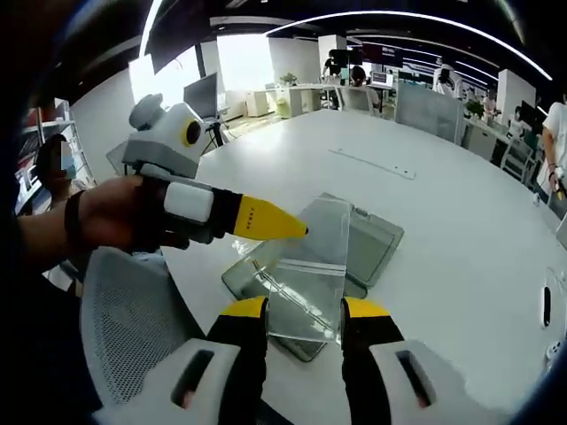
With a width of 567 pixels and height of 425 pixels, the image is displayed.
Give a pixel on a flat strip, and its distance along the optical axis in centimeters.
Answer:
[372, 164], 51.8 centimeters

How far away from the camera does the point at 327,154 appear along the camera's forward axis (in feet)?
1.90

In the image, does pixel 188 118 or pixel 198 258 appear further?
pixel 198 258

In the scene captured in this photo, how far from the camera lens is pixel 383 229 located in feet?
0.92

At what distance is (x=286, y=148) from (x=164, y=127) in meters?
0.57

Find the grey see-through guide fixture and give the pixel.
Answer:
(376, 238)

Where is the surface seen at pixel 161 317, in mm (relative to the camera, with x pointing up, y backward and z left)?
(-159, -198, 212)

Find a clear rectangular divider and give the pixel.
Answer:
(310, 266)

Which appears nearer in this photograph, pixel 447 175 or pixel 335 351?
pixel 335 351

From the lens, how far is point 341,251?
0.12 m

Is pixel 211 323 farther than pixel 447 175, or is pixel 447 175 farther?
pixel 447 175

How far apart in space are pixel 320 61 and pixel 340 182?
6.46 m

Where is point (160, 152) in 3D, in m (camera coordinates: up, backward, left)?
(0.050, -0.112, 0.109)

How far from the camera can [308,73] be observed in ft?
15.14

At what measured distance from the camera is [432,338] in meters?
0.17

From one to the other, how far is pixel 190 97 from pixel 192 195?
1042 millimetres

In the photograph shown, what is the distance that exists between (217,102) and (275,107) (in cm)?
393.8

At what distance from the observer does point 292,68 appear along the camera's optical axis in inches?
167.70

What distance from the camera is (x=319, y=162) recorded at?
0.54 meters

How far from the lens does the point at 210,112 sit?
0.71 meters
